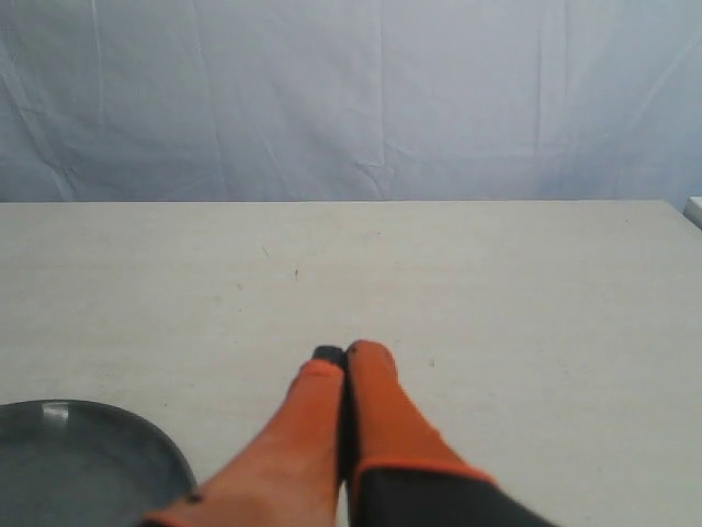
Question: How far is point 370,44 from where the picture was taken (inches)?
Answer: Somewhere near 25.5 inches.

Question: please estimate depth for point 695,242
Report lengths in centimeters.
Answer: Around 58.4 centimeters.

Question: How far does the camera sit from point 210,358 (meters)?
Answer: Roughly 0.420 meters.

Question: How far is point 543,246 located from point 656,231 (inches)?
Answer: Around 5.5 inches, point to point.

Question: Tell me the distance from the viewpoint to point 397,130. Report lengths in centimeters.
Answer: 70.6 centimeters.

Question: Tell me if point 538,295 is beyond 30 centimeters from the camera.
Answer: yes

